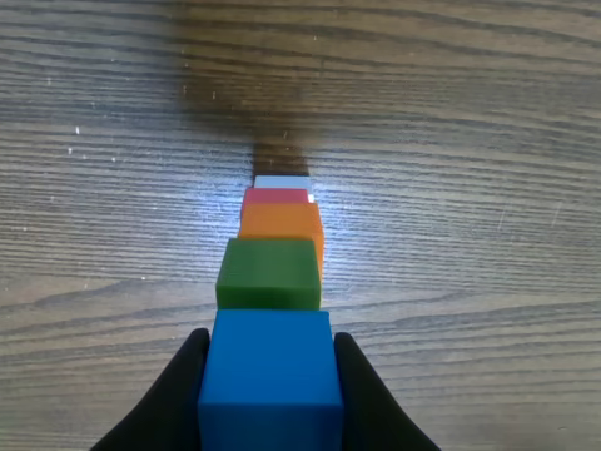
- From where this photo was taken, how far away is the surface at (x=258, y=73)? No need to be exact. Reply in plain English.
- The distance between the lens and the surface at (x=258, y=73) is 0.18 m.
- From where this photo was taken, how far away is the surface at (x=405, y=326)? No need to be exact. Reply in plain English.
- The distance between the lens and the surface at (x=405, y=326) is 0.23 m.
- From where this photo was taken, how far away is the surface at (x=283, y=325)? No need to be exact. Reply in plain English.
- The distance between the lens and the surface at (x=283, y=325) is 0.09 m.
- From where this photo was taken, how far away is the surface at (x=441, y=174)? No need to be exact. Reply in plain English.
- The distance between the lens and the surface at (x=441, y=174) is 0.20 m.
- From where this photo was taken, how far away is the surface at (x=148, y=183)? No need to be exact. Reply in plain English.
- The distance between the lens and the surface at (x=148, y=183) is 0.19 m.
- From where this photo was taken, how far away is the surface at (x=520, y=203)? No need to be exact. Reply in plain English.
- The distance between the lens and the surface at (x=520, y=203) is 0.21 m.
